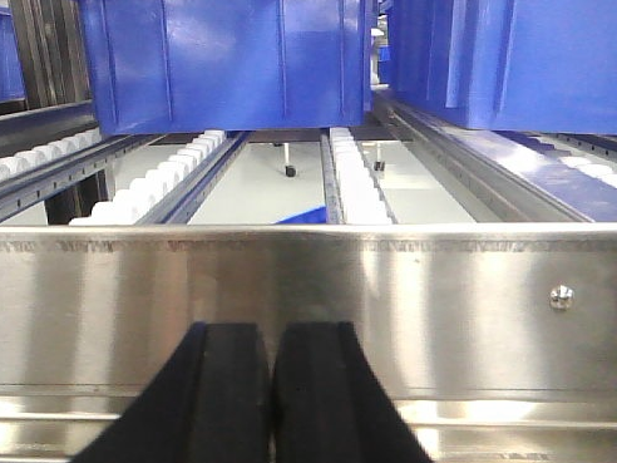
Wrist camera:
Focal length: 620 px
> Give me the depth of the spot at pixel (102, 241).
A) 4.6 inches
B) 2.3 inches
C) 1.1 inches
D) 9.2 inches
D
> which is deeper the spot at pixel (578, 58) or the spot at pixel (109, 310)
A) the spot at pixel (578, 58)
B) the spot at pixel (109, 310)
A
> From the camera's point of view, which is nearer: the spot at pixel (152, 60) or the spot at pixel (169, 320)?
A) the spot at pixel (152, 60)
B) the spot at pixel (169, 320)
B
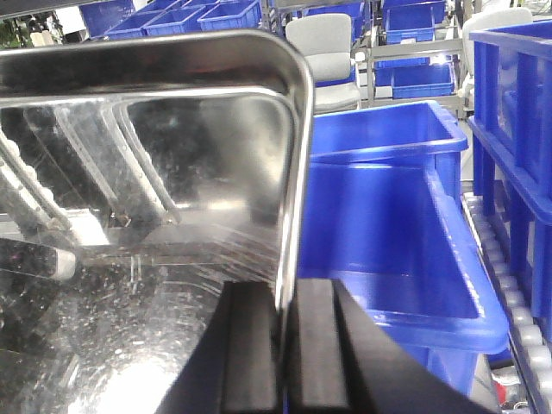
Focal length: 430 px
> Give me the depth of the spot at pixel (542, 274).
A) 6.0 inches
B) 10.7 inches
C) 34.2 inches
D) 19.2 inches
D
> which is deeper the spot at pixel (182, 137) or the spot at pixel (514, 167)
A) the spot at pixel (182, 137)
B) the spot at pixel (514, 167)
B
> From the camera's point of view, which is nearer: the spot at pixel (410, 401) or the spot at pixel (103, 136)?
A) the spot at pixel (103, 136)
B) the spot at pixel (410, 401)
B
